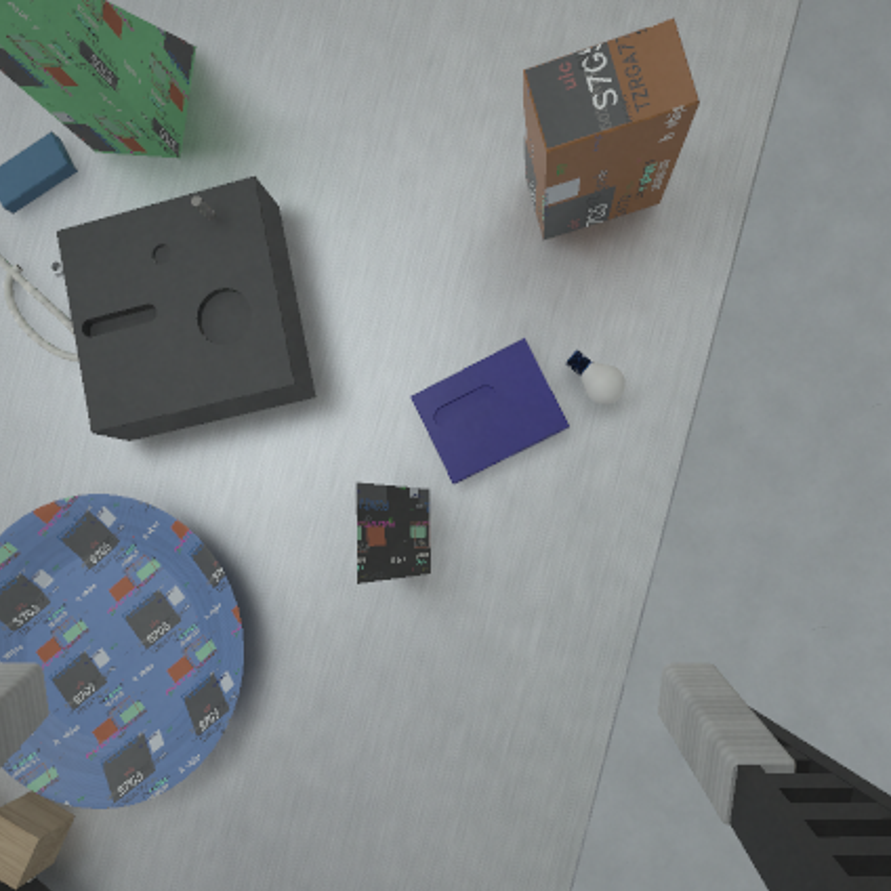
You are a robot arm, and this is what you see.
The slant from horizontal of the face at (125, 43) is 90 degrees.
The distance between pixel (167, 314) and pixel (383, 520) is 7.3 inches.
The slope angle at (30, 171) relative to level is 1 degree.
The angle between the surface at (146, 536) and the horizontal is 28 degrees.
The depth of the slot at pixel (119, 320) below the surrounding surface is 0.3 inches.
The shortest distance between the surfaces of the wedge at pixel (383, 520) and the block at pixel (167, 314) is 3.0 inches.
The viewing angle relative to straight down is 10 degrees.
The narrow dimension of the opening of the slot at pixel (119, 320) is 0.4 inches.
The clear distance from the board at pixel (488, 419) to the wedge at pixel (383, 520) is 0.6 inches.
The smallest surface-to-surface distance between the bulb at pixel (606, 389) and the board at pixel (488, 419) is 0.6 inches.
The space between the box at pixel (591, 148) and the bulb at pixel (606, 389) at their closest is 2.9 inches.
